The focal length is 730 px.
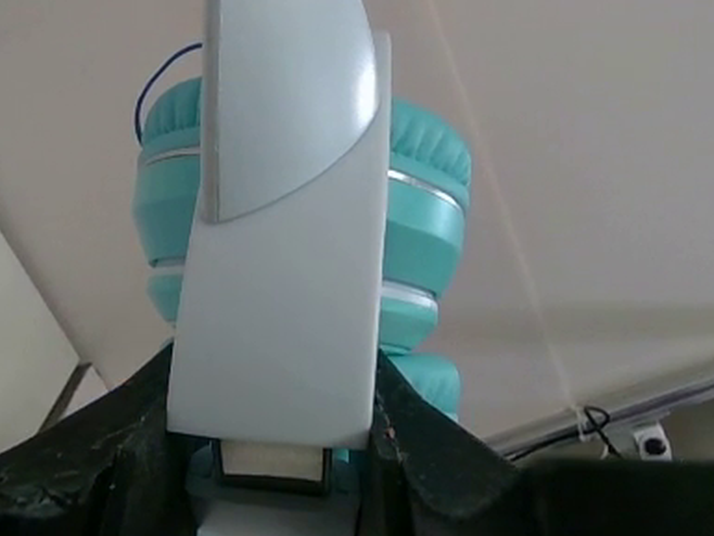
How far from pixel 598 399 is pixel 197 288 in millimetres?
891

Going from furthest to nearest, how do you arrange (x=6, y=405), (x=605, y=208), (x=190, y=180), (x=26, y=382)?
1. (x=605, y=208)
2. (x=26, y=382)
3. (x=6, y=405)
4. (x=190, y=180)

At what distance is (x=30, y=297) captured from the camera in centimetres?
83.7

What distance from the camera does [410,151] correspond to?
140 mm

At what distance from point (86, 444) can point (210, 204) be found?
3.8cm

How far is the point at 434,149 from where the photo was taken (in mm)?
144

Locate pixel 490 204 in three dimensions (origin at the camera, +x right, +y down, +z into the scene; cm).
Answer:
(14.7, -7.0, 82.1)

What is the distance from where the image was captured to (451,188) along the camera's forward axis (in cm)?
14.7

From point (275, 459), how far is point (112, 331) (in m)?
0.850

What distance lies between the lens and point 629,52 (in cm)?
76.1

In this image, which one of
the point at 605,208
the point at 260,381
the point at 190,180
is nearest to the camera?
the point at 260,381

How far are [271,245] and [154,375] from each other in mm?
26

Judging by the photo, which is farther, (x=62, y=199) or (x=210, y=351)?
(x=62, y=199)

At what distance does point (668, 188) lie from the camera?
0.817 meters

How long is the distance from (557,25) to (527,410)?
45.8 cm

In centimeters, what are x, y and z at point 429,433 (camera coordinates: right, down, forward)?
(0.9, 2.0, 9.0)

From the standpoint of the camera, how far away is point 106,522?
6.5 centimetres

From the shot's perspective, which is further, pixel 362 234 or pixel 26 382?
pixel 26 382

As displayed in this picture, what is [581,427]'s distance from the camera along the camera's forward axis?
36.35 inches

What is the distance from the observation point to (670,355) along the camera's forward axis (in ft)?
2.940

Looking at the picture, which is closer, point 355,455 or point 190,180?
point 355,455

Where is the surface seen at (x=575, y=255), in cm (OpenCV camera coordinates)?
(24.8, -1.5, 84.5)

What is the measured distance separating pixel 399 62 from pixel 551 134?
7.13 inches
